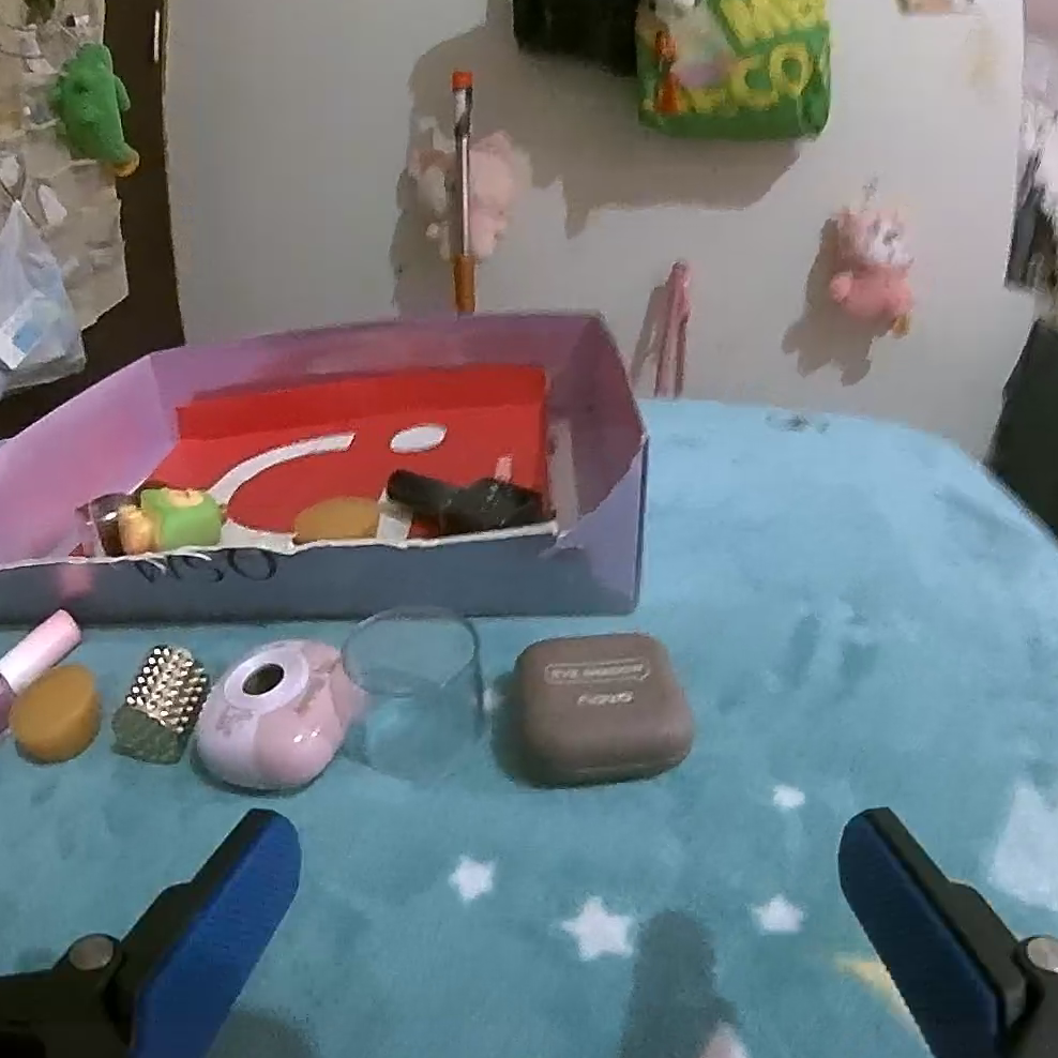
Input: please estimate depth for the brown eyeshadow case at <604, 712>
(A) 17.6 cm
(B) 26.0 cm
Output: A
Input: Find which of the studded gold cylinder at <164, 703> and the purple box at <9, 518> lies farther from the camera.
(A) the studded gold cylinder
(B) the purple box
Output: B
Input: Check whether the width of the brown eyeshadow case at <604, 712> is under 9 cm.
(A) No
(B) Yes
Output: B
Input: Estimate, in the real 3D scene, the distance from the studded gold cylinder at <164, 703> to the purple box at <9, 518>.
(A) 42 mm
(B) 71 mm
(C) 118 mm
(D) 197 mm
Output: D
